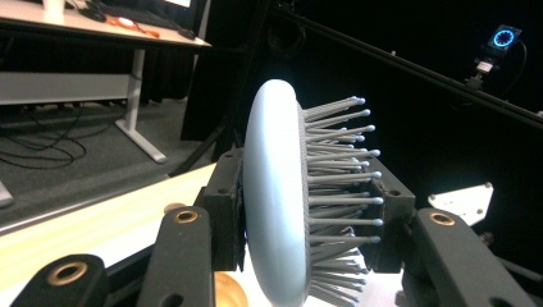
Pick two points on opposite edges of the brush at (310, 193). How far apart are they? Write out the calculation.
Physical size ≈ 3.8 cm
Edge pixels: (243, 193), (368, 193)
Size in the image = 368 - 243 = 125 px
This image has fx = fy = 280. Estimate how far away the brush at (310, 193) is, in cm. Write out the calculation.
Depth = focal length * physical size / size in the image = 280 * 3.8 / 125 = 8.5 cm
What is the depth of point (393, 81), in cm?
121.2
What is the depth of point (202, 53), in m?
1.29
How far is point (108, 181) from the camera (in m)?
1.41
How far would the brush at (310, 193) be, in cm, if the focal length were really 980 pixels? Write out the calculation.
Depth = focal length * physical size / size in the image = 980 * 3.8 / 125 = 29.8 cm
